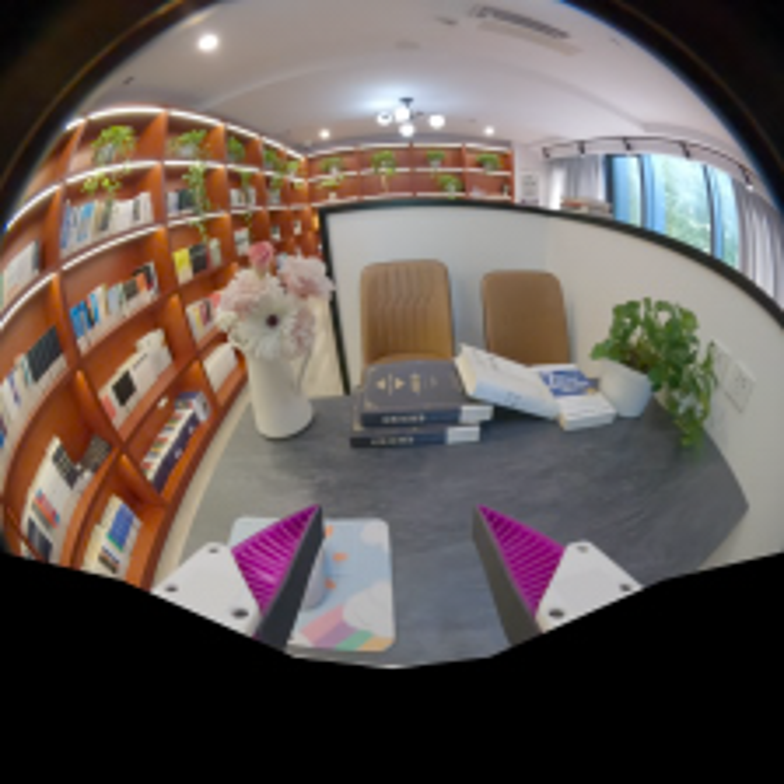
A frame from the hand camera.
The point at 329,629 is 0.00 m above the table.
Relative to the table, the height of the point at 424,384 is 0.07 m.
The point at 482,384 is 0.10 m above the table.
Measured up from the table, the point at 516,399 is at 0.07 m.
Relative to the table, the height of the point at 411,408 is 0.07 m.
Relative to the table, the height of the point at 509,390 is 0.08 m.
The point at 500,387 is 0.09 m above the table.
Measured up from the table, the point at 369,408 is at 0.07 m.
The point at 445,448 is 0.00 m above the table.
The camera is 0.40 m above the table.
